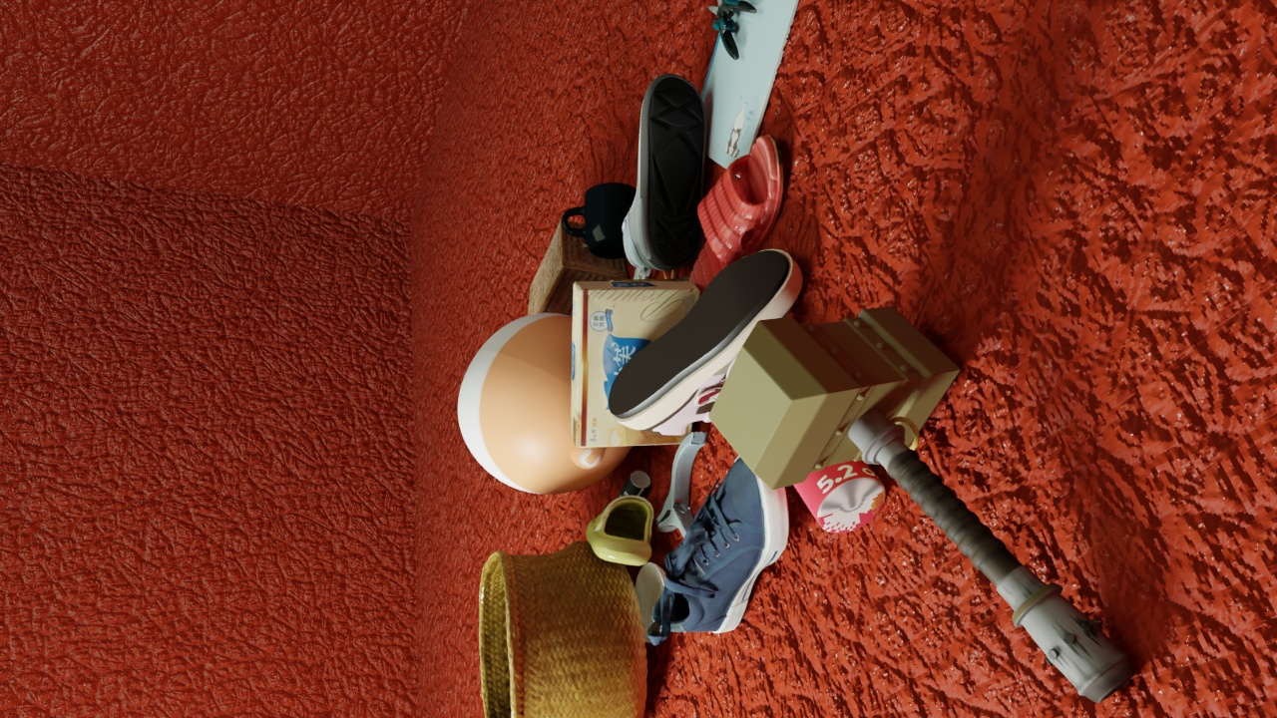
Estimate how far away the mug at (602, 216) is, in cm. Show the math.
Edges: (603, 183), (603, 258)
Physical span across the line of sight ~ 11.7 cm
Span in the image = 258 - 183 = 75 px
Focal length ~ 920 px
Distance from the camera = focal length * physical span / span in the image = 920 * 11.7 / 75 = 143.5 cm
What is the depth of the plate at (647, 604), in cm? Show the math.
Edges: (657, 564), (645, 639)
Physical span across the line of sight ~ 10.0 cm
Span in the image = sqrt((657 - 645)**2 + (639 - 564)**2) = 76 px
Distance from the camera = focal length * physical span / span in the image = 920 * 10.0 / 76 = 121.1 cm
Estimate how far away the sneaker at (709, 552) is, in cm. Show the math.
Edges: (755, 474), (652, 643)
Physical span across the line of sight ~ 20.8 cm
Span in the image = sqrt((755 - 652)**2 + (643 - 474)**2) = 198 px
Distance from the camera = focal length * physical span / span in the image = 920 * 20.8 / 198 = 96.6 cm
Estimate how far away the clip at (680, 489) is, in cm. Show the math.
Edges: (699, 431), (671, 531)
Physical span across the line of sight ~ 13.2 cm
Span in the image = sqrt((699 - 671)**2 + (531 - 431)**2) = 104 px
Distance from the camera = focal length * physical span / span in the image = 920 * 13.2 / 104 = 116.8 cm
